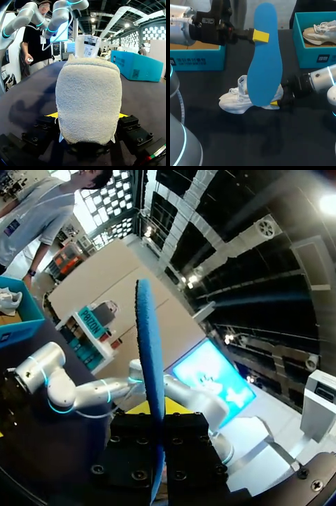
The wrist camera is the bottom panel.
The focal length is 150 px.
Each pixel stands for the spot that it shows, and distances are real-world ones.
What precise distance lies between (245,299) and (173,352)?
4.573m

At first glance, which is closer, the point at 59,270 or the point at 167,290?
the point at 167,290

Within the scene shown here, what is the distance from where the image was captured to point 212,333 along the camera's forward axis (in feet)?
28.263

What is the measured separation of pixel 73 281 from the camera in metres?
2.077

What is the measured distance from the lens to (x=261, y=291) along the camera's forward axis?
14.712 feet

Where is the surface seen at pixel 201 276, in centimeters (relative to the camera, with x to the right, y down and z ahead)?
(164.2, -292.3, 654.1)

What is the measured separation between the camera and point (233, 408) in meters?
1.616

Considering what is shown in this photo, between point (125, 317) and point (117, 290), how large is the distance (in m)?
0.472

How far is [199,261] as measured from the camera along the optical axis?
6.011 meters

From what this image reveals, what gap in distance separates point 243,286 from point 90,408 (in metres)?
6.169

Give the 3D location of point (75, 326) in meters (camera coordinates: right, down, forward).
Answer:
(-1.118, -0.148, 1.556)

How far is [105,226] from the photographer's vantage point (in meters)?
5.221

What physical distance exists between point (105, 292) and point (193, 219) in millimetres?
4436

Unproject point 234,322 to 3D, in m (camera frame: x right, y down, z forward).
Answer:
(3.393, -0.815, 7.047)

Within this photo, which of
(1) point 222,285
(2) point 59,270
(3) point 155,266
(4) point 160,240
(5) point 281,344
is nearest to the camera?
(2) point 59,270

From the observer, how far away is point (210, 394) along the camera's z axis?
0.375 metres

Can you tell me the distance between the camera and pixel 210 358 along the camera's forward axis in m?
1.898

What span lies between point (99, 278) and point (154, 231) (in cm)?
611.9

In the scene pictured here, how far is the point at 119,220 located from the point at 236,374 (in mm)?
7953

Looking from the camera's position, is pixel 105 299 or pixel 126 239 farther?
pixel 126 239

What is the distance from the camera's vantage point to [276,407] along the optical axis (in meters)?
2.070

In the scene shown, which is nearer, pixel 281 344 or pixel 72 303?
pixel 72 303

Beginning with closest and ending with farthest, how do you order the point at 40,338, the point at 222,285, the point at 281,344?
1. the point at 40,338
2. the point at 281,344
3. the point at 222,285
